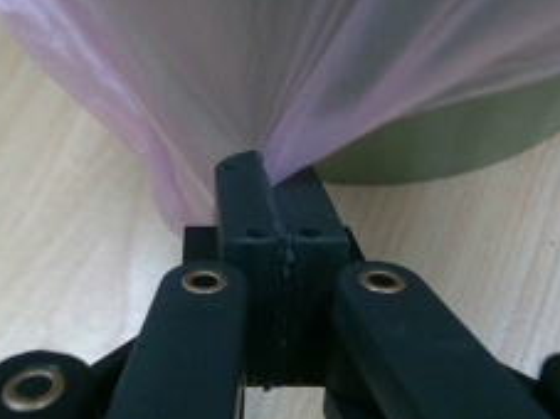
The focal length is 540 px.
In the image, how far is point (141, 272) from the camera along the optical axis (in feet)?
0.519

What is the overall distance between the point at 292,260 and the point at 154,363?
3.1 cm

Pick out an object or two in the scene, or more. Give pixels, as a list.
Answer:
- bag (336, 23)

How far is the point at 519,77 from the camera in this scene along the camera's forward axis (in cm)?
14.3

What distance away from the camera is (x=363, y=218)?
0.156 meters

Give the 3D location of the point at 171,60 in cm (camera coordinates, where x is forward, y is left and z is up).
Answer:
(14.8, 3.1, 4.2)

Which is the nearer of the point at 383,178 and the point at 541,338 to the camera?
the point at 541,338

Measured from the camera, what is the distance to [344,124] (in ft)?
0.416

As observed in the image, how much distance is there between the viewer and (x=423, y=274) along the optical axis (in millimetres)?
146

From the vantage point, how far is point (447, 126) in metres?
0.147

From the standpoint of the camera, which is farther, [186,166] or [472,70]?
[186,166]

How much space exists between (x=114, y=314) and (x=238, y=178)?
7.3cm

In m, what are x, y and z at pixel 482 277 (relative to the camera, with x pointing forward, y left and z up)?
(0.144, -0.051, -0.017)

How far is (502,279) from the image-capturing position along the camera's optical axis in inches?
5.62

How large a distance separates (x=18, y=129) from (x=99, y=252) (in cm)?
7.0

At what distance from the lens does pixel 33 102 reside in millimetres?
201

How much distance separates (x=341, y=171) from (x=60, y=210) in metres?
0.094
